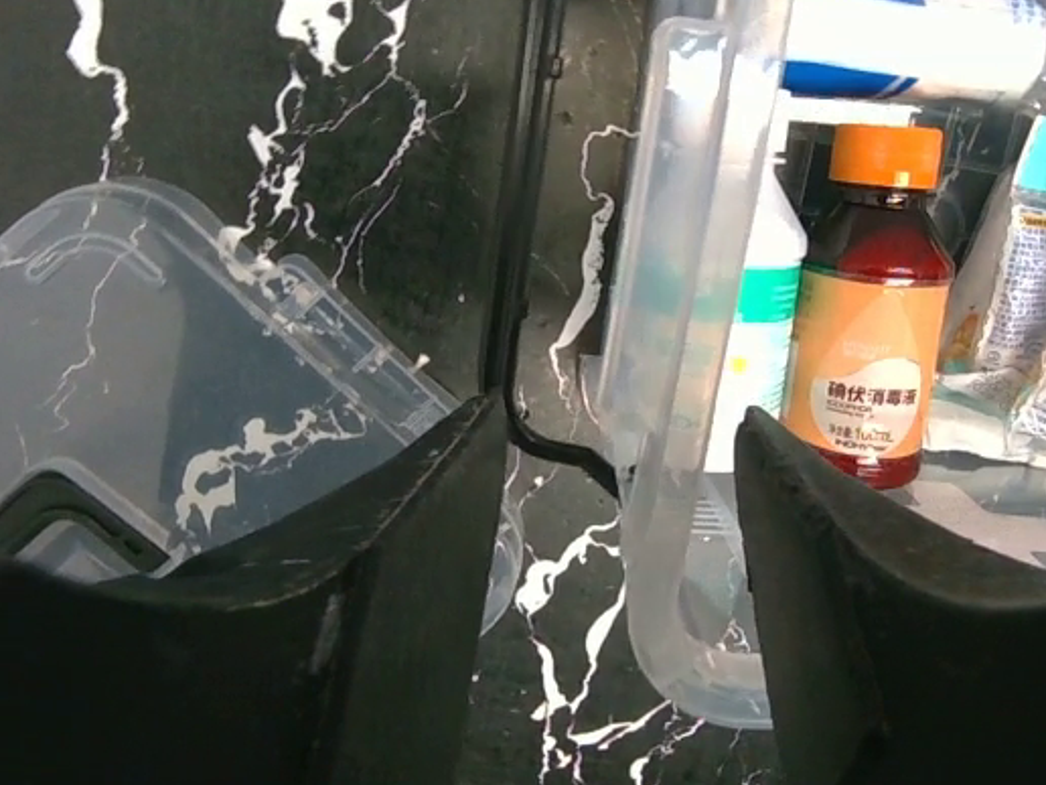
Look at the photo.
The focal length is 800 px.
Give an estimate of the overall length of the orange cap.

27 millimeters

Teleop here, how wide is the orange cap so I can set the jaws?

15 millimeters

Depth to the orange cap, please.

208 millimeters

